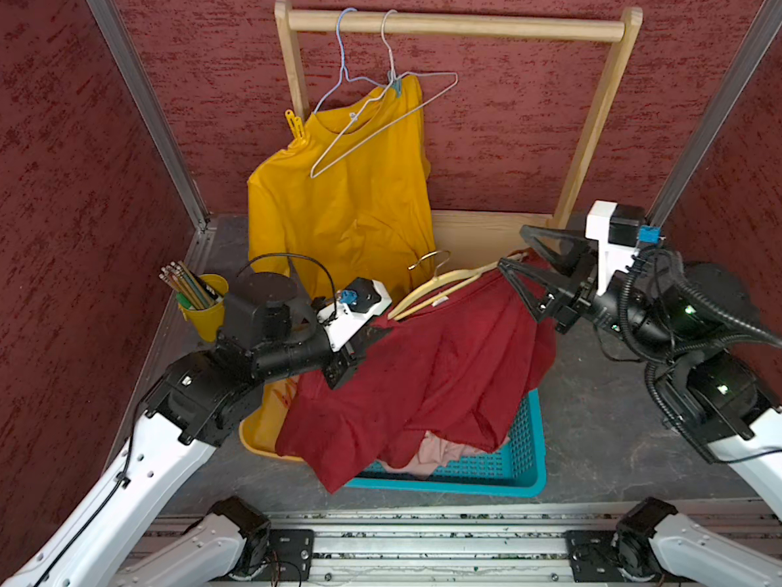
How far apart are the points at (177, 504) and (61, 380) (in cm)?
28.1
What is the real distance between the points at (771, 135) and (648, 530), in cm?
73.5
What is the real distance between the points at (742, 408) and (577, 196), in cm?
56.3
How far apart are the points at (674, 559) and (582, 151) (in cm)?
64.0
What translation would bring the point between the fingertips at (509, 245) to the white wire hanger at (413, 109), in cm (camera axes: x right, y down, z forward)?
-10.6, -27.5, 37.0
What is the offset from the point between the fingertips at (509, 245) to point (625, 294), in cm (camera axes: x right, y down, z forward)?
11.0, 5.3, -5.1
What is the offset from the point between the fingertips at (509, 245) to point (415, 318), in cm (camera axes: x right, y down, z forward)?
-10.6, 9.7, 10.2
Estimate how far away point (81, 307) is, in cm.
82.1
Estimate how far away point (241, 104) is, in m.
1.013
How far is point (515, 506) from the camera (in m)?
0.818
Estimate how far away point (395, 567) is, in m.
0.749
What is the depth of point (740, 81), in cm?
94.6
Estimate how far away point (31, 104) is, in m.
0.708
